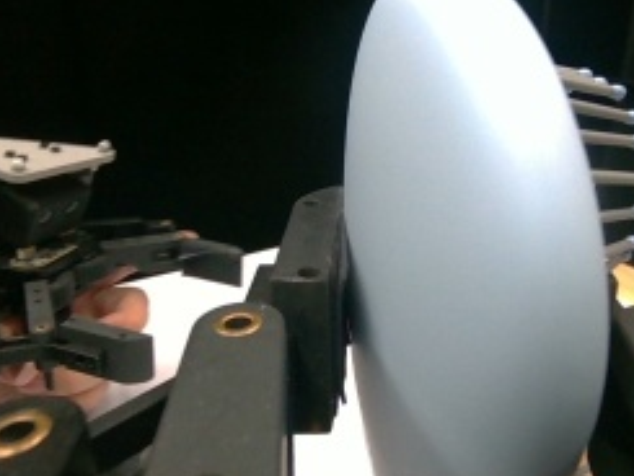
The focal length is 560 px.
Looking through the camera, the spot at pixel column 226, row 172 is about 1.23 meters away.
Looking through the camera, the spot at pixel column 273, row 169 is about 1.28 meters away.
Looking through the camera, the spot at pixel column 298, row 9 is about 1.17 meters away.
Looking through the camera, the spot at pixel column 588, row 301 is about 0.06 meters away.
